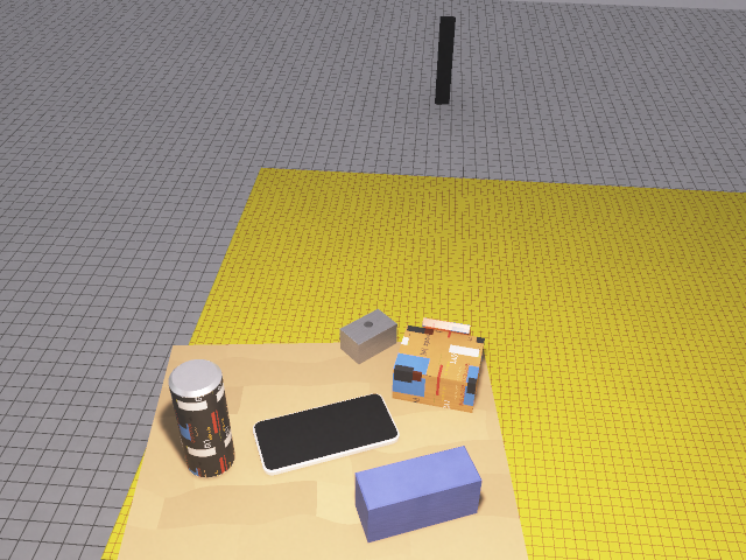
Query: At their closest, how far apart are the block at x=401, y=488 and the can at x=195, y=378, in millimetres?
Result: 145
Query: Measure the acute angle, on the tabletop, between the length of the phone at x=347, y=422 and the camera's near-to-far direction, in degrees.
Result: 71
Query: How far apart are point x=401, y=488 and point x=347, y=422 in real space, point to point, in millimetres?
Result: 148
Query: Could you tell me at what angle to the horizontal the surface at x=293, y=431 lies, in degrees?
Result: 0
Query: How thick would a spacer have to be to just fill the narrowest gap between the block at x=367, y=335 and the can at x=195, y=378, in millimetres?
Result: 196
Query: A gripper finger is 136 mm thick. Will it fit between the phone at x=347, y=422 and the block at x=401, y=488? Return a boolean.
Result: False
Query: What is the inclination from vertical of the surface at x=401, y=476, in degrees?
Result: 90
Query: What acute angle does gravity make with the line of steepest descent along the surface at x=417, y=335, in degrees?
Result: 90
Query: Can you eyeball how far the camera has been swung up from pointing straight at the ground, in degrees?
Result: 52
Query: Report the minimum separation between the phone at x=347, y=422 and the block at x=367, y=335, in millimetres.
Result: 59
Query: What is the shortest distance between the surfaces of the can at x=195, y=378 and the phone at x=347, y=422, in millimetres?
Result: 25
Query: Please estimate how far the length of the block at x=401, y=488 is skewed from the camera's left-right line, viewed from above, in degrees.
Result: 17
